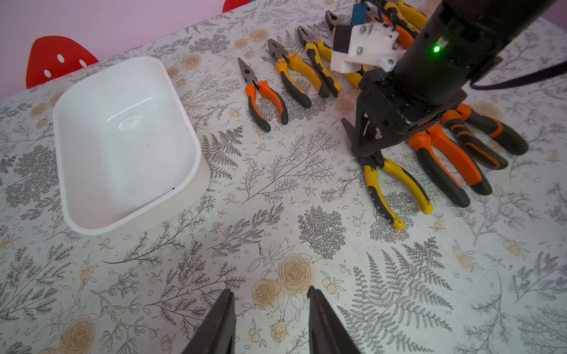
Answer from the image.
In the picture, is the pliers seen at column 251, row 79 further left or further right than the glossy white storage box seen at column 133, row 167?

right

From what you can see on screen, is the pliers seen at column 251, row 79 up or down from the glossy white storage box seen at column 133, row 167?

up

